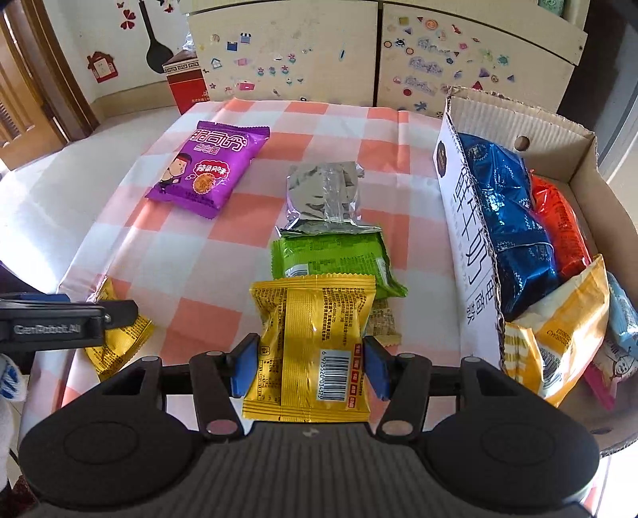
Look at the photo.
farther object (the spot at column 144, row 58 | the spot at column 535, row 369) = spot at column 144, row 58
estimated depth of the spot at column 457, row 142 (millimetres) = 196
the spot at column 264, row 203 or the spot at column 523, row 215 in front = spot at column 523, row 215
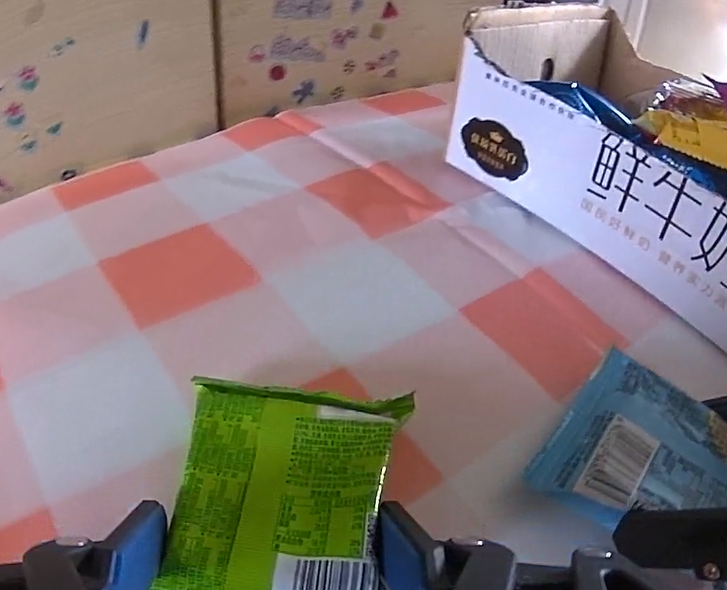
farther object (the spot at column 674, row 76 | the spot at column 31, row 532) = spot at column 674, row 76
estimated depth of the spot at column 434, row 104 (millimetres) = 411
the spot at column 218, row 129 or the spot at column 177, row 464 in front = spot at column 177, row 464
